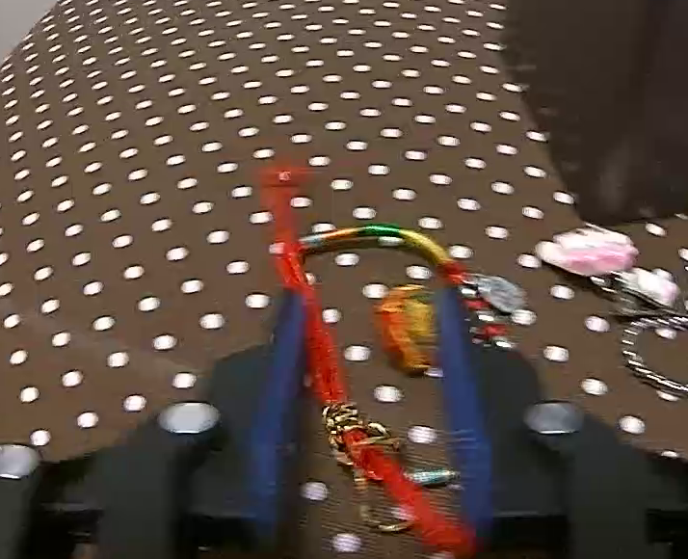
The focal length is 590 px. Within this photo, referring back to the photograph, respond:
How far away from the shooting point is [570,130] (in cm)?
14.3

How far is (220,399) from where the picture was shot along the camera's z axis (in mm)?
89

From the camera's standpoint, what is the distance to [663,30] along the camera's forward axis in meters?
0.098

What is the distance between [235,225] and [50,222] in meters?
0.056

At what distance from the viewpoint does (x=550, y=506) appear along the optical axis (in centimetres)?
6.9

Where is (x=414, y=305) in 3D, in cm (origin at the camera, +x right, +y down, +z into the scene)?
(1.5, 0.6, 13.0)

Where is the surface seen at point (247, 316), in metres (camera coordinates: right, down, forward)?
(-0.022, 0.009, 0.133)

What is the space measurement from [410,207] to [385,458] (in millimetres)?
67

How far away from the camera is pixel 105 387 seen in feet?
0.403

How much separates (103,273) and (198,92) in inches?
3.04

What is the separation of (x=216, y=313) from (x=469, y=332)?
6.0 cm

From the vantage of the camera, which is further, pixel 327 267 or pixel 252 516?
pixel 327 267

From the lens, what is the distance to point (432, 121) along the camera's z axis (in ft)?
0.570

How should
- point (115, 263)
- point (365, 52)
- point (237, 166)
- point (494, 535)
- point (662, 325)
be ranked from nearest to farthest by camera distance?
point (494, 535) < point (662, 325) < point (115, 263) < point (237, 166) < point (365, 52)

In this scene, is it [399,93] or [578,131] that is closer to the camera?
[578,131]

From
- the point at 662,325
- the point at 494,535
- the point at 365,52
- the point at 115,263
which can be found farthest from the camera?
the point at 365,52

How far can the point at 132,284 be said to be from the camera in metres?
0.140

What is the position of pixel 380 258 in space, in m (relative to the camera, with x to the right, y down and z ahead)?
(0.009, -0.005, 0.141)

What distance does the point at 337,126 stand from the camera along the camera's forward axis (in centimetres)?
17.5

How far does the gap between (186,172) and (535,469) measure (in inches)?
4.99

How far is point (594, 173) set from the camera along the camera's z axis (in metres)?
0.135

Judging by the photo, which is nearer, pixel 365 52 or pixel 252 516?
pixel 252 516

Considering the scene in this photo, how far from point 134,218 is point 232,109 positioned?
0.052 m
